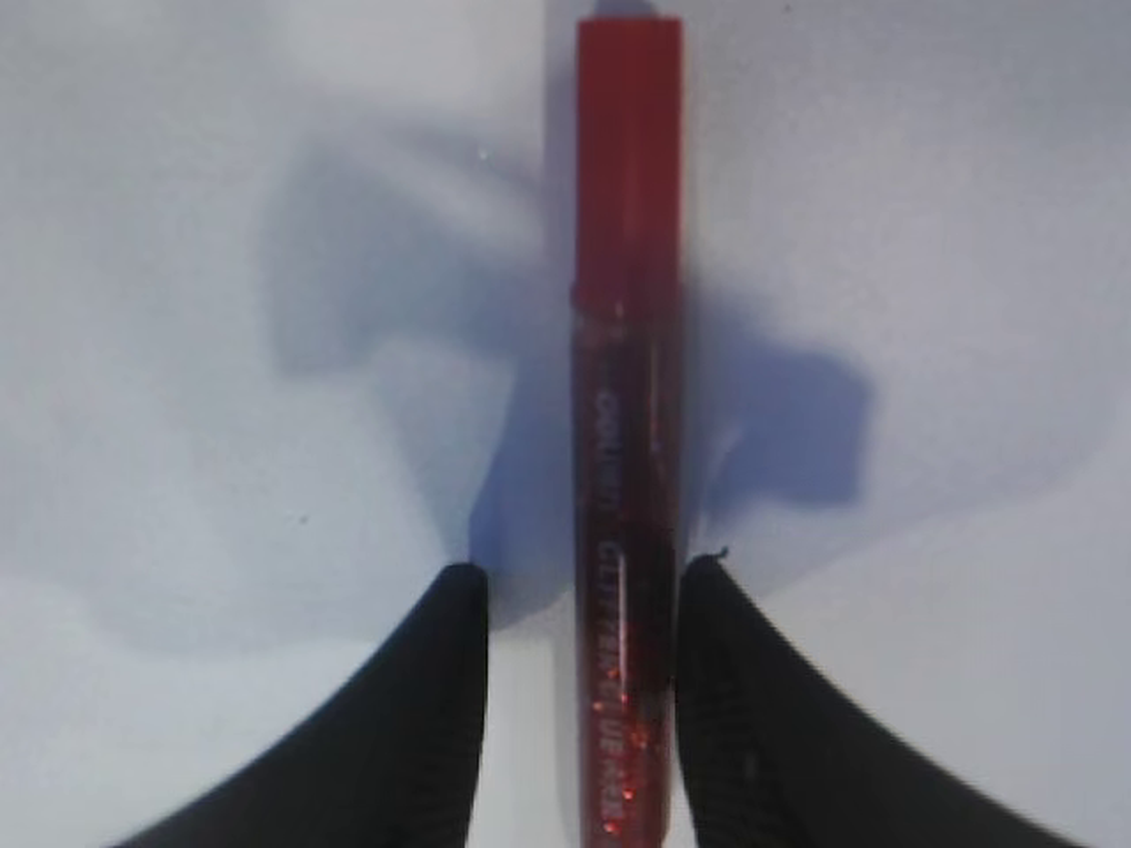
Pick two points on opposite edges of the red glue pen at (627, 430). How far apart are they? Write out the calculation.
True span ≈ 1.3 cm
Endpoints: (573, 430), (681, 430)
Span in pixels = 681 - 573 = 108 px
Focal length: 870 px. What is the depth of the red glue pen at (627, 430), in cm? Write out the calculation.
Depth = focal length · true span / span in pixels = 870 · 1.3 / 108 = 10.5 cm
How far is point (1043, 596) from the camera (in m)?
0.128
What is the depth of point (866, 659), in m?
0.131
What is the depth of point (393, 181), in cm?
10.5
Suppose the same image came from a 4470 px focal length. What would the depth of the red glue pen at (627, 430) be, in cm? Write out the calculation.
Depth = focal length · true span / span in pixels = 4470 · 1.3 / 108 = 53.8 cm
